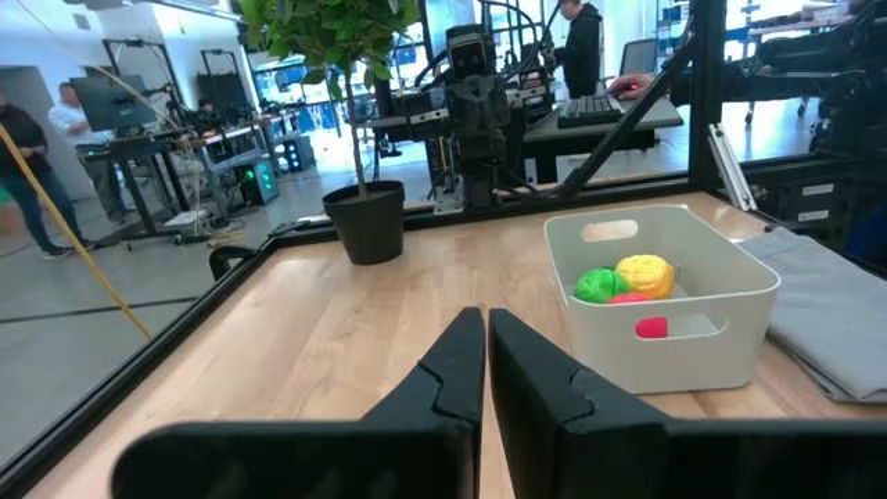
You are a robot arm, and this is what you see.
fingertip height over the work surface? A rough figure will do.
The fingertips are 7 inches off the work surface.

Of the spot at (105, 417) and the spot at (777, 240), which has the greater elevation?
Of the spot at (105, 417) and the spot at (777, 240), the spot at (777, 240) is higher.

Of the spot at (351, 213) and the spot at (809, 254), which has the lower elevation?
The one that's lower is the spot at (809, 254).

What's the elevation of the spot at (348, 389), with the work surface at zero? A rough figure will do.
The spot at (348, 389) is 0 inches above the work surface.

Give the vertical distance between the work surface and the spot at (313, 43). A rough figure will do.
The spot at (313, 43) is 12 inches above the work surface.

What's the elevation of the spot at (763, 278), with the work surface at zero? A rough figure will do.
Relative to the work surface, the height of the spot at (763, 278) is 3 inches.

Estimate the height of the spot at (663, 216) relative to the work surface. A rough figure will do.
The spot at (663, 216) is 3 inches above the work surface.

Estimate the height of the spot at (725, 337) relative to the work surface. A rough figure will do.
Relative to the work surface, the height of the spot at (725, 337) is 2 inches.

